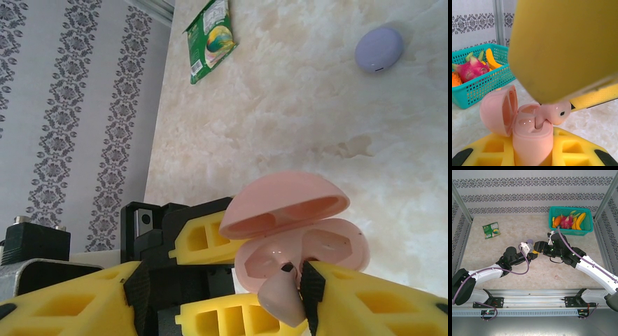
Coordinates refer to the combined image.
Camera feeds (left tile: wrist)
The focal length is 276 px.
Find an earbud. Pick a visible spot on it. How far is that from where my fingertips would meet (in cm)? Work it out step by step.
Where the fingertips would meet: at (226, 274), depth ≈ 9.3 cm
Earbud: at (283, 301), depth ≈ 8.6 cm
Forward = object depth - fingertip depth = 8.6 - 9.3 = -0.7 cm
Right of the fingertips ≈ 1.8 cm
Down from the fingertips ≈ 0.5 cm
Total distance = √(forward² + right² + down²) = √((-0.7)² + 1.8² + 0.5²) = 2.0 cm
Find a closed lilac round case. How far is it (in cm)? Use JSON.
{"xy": [378, 49], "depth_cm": 30.5}
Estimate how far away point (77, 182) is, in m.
0.645
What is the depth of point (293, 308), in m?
0.085
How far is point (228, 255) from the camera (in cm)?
11.9
